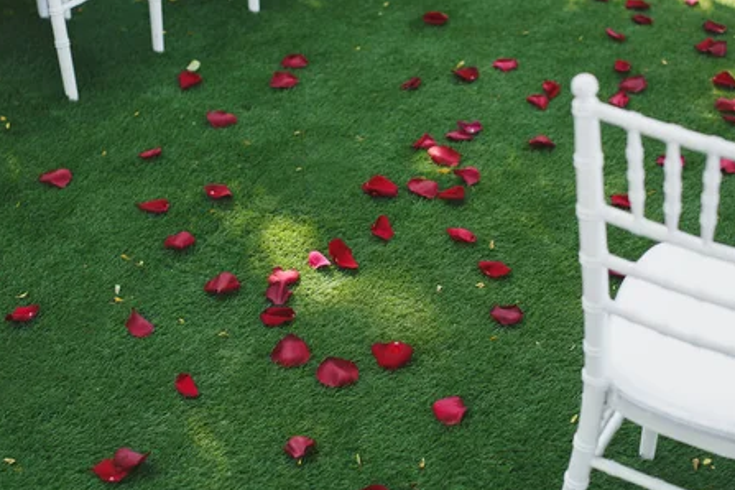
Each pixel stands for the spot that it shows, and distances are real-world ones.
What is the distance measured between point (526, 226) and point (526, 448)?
78 cm

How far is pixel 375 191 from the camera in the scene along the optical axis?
3.06 meters

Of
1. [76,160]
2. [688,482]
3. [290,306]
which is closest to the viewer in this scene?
[688,482]

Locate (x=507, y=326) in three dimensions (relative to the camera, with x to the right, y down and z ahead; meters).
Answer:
(0.32, 0.18, 2.64)

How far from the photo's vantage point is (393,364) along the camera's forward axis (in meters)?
2.51

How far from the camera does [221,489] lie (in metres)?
2.24

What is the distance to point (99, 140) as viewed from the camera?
3312mm

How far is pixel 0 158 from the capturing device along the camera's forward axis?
10.6ft

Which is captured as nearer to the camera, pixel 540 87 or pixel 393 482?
pixel 393 482

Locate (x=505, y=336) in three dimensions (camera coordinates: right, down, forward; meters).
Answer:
(0.31, 0.20, 2.61)

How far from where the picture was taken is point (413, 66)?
3.70 meters

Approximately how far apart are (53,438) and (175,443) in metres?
0.25

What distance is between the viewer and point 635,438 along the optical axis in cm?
235

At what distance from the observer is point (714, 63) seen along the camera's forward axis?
3731 mm

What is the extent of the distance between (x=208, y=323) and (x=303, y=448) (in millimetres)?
476

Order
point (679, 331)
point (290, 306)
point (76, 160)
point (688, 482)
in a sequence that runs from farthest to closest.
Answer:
point (76, 160)
point (290, 306)
point (688, 482)
point (679, 331)

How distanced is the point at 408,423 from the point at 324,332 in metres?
0.34

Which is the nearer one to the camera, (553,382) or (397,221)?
(553,382)

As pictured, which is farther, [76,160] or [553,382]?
[76,160]

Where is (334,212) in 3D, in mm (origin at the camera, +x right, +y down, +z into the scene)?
(-85, -83, 3012)

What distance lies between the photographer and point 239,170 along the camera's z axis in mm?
3189

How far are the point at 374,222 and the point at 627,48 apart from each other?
4.35ft

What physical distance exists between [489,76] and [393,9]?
58 centimetres
